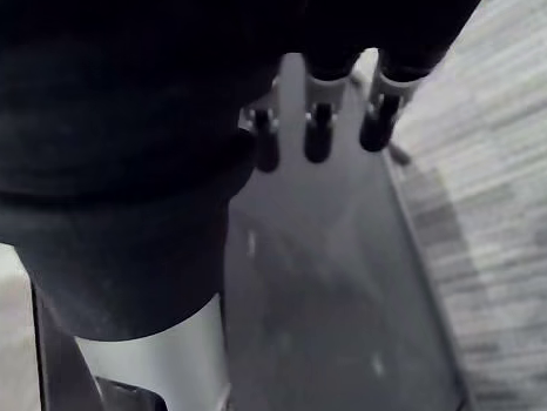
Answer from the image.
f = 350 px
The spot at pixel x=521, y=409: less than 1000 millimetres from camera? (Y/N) Y
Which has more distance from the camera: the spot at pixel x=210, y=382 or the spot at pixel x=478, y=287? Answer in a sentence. Between the spot at pixel x=478, y=287 and the spot at pixel x=210, y=382, the more distant from the lens is the spot at pixel x=478, y=287.
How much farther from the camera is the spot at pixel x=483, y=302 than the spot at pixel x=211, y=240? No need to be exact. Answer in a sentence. The additional distance from the camera to the spot at pixel x=483, y=302, beyond the spot at pixel x=211, y=240, is 491 millimetres.
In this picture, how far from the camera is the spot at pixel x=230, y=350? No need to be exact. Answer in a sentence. The range from the camera to the spot at pixel x=230, y=350 is 165 millimetres.
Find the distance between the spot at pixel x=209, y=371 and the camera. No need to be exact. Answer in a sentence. As far as I can tell, the spot at pixel x=209, y=371 is 96 millimetres from the camera.
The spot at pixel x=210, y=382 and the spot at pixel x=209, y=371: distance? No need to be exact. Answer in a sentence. Between the spot at pixel x=210, y=382 and the spot at pixel x=209, y=371, the distance is 5 millimetres.
